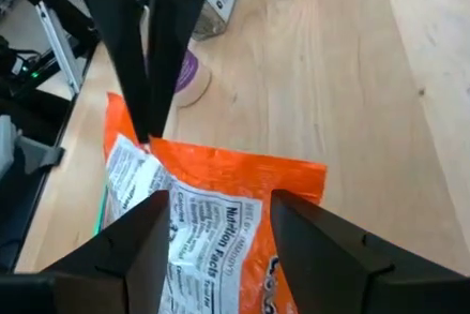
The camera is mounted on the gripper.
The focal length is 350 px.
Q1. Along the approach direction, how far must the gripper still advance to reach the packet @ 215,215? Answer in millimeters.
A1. 8 millimeters

